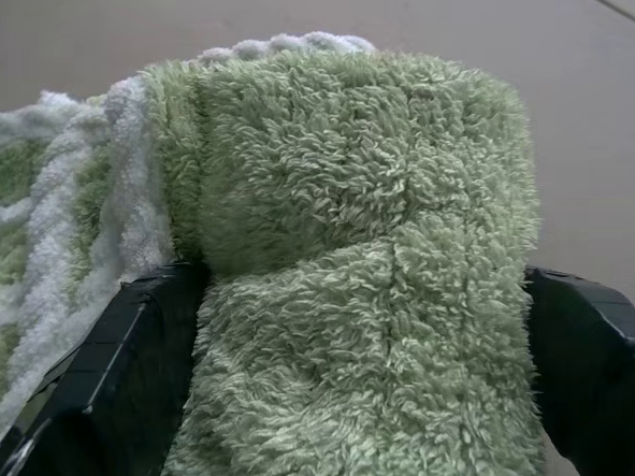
Depth reading at the spot at 136,190?
87 millimeters.
Depth reading at the spot at 290,389?
70 millimeters.
Depth reading at the spot at 493,239?
77 millimeters.
Depth reading at the spot at 162,413?
71 millimeters.
